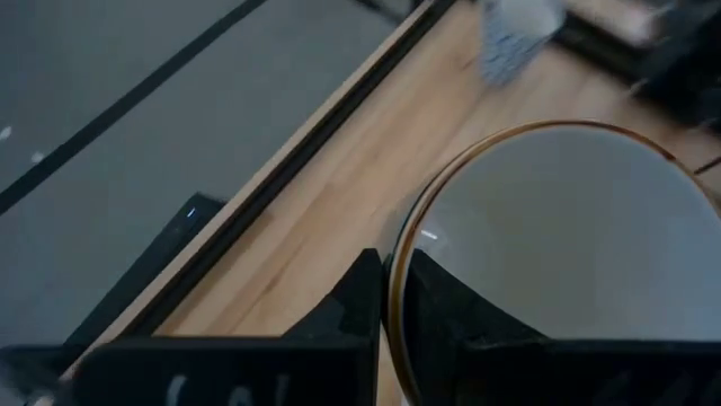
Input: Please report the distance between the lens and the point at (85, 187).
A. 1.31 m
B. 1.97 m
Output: A.
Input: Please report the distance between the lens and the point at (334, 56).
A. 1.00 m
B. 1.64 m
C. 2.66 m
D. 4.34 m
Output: B.
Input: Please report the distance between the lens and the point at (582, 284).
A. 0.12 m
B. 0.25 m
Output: A.
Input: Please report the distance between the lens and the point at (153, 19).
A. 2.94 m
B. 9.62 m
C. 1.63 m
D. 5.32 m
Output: C.
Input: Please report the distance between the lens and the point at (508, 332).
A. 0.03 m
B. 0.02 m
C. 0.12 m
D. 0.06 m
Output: D.
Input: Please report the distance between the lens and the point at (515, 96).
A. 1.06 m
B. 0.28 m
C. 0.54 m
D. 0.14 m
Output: C.
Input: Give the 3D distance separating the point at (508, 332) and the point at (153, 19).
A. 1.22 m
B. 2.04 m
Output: B.
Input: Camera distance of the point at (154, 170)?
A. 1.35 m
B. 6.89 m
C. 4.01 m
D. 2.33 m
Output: A.
